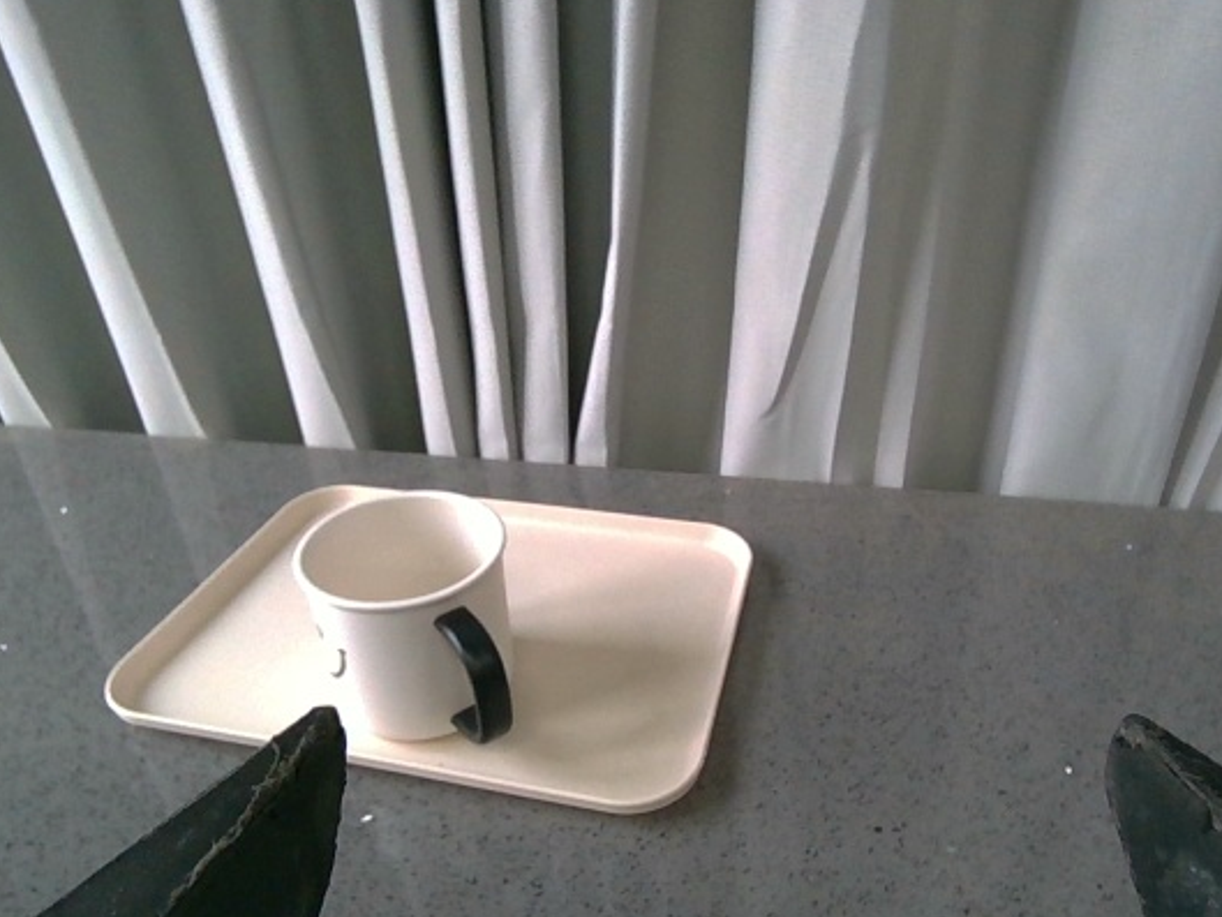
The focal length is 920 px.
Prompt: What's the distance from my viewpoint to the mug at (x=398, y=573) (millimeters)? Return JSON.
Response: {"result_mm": 457}

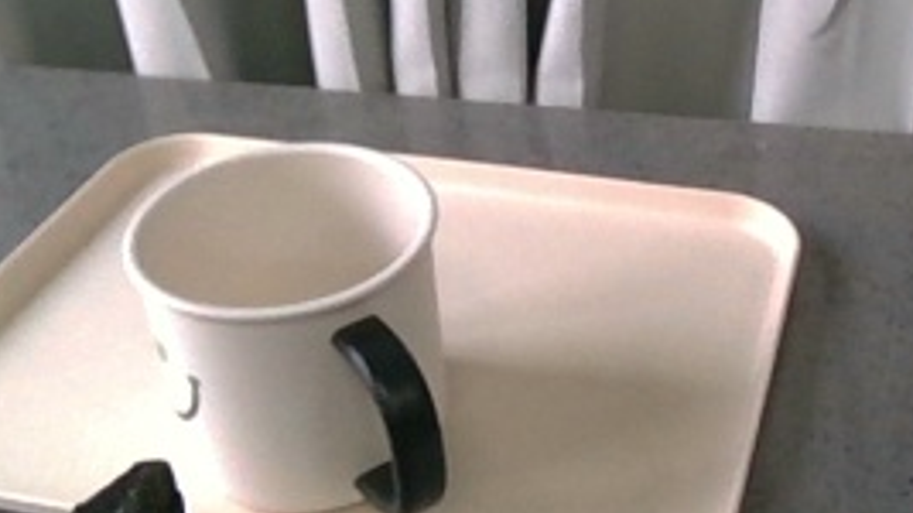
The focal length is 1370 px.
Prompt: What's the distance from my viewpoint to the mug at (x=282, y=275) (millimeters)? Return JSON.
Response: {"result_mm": 459}

